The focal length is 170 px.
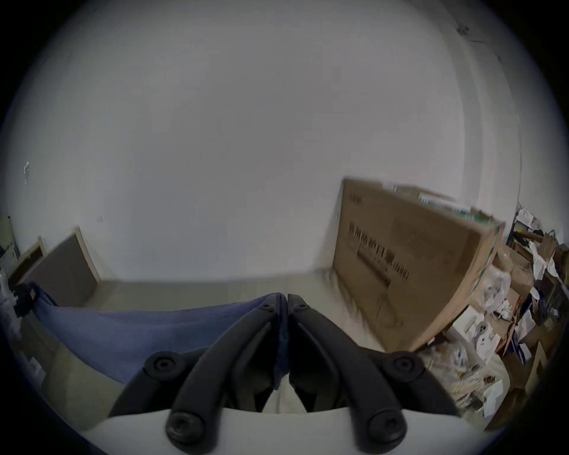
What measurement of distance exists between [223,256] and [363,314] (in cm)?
66.7

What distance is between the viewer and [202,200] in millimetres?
630

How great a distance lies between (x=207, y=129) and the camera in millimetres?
527

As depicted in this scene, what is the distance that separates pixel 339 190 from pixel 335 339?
0.751 meters

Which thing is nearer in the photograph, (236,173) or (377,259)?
(377,259)

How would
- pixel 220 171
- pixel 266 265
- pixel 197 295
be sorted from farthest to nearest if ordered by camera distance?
pixel 266 265, pixel 197 295, pixel 220 171

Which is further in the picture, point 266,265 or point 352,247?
point 266,265

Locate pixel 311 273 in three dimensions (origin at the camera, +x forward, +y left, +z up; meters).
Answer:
(0.852, -0.141, -0.238)

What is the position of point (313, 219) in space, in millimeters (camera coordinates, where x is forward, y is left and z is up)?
(770, -137, 41)

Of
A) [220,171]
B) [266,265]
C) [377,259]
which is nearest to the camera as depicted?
[377,259]

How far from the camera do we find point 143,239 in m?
0.624

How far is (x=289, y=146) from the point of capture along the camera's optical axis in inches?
24.39

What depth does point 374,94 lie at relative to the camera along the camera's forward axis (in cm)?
56.2

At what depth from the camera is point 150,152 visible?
1.632 ft

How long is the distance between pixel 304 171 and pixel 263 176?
0.558 ft

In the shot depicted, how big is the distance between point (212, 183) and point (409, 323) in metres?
0.839

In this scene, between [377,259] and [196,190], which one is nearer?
[377,259]

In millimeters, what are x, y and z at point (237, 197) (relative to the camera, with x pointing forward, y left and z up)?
(659, 189, 123)

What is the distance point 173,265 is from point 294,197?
2.208 ft

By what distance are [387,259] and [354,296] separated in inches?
11.01

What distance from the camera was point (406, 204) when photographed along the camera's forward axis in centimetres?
38.9

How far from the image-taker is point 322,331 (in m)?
0.067

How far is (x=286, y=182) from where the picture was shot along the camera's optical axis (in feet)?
2.225
